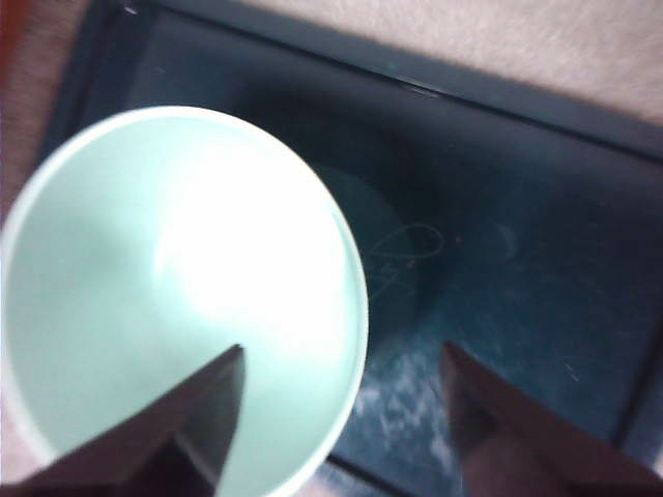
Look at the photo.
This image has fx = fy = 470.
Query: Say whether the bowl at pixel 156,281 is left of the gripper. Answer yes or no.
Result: yes
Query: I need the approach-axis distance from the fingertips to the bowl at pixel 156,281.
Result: The bowl at pixel 156,281: 69 mm.
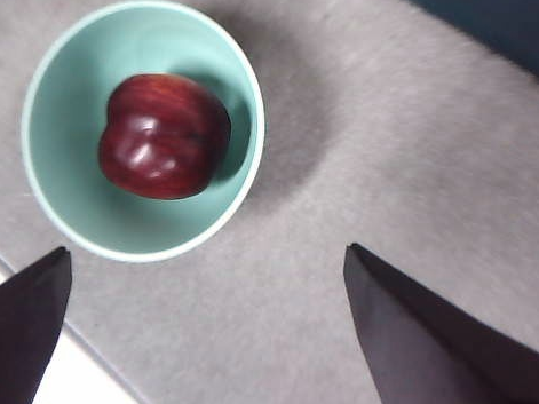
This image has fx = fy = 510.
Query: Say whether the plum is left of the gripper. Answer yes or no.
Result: yes
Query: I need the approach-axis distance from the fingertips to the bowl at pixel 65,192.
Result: The bowl: 134 mm.
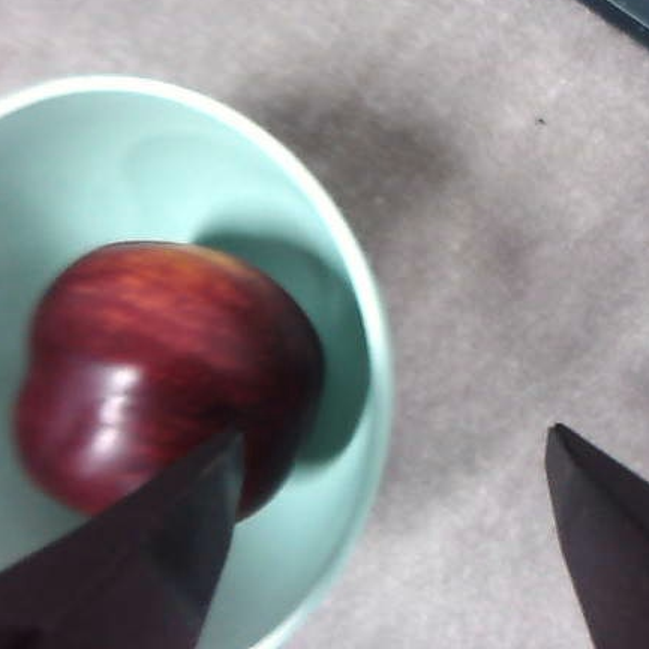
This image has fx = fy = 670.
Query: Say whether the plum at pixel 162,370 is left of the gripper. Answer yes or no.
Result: yes
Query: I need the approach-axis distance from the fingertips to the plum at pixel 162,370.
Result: The plum at pixel 162,370: 9 mm.
